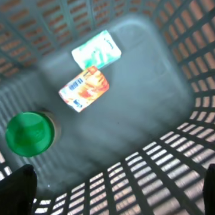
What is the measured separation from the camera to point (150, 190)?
0.225m

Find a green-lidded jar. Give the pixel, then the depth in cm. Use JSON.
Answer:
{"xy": [30, 134], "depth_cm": 27.7}

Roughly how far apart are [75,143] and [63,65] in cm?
14.8

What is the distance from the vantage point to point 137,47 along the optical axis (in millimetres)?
372

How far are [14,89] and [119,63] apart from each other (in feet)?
0.664

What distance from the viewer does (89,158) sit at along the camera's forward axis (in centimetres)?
36.4

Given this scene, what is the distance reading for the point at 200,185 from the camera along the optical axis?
18.9cm

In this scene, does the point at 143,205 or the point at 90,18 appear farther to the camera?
the point at 90,18

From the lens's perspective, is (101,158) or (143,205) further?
(101,158)

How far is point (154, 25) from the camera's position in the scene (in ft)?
1.186

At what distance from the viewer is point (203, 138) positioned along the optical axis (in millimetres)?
269

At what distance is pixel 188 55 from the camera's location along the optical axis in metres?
0.321

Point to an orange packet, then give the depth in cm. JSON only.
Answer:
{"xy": [83, 88], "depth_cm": 31.7}

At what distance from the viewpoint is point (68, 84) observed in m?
0.322

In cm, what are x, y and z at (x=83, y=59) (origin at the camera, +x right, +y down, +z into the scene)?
(-4.2, -8.3, 33.9)

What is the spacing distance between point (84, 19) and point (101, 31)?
0.190 ft

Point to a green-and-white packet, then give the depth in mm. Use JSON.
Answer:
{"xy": [96, 50], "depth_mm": 339}

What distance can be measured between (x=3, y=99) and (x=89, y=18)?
0.214 metres

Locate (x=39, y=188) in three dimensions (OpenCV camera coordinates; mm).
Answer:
(-127, 151, 360)
